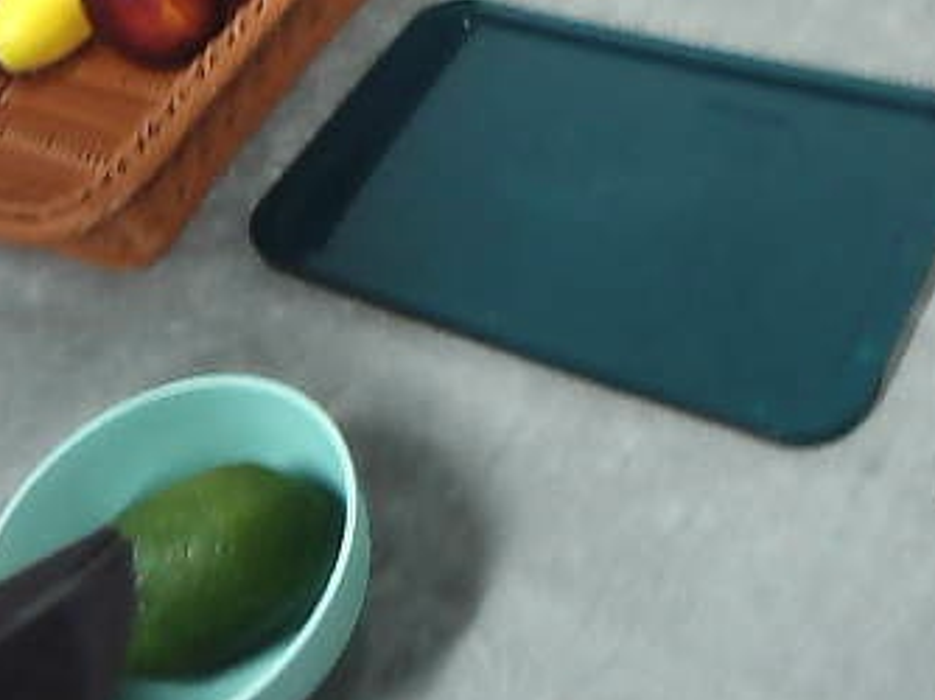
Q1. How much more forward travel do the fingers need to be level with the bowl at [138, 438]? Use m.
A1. 0.264m

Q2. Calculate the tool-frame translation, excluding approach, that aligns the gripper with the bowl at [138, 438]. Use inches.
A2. Left: 6.0in / down: 5.2in

